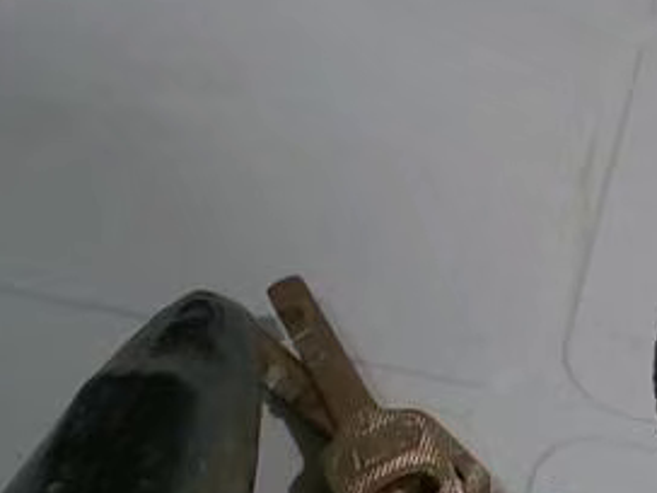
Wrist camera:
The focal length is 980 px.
Camera-to-point at (607, 194) range in cm? Answer: Depth: 16.7 centimeters.
Is the separation between the point at (595, 303) and the camera under 31 centimeters? Answer: Yes.
The point at (614, 218): less than 8 centimeters from camera? Answer: No.
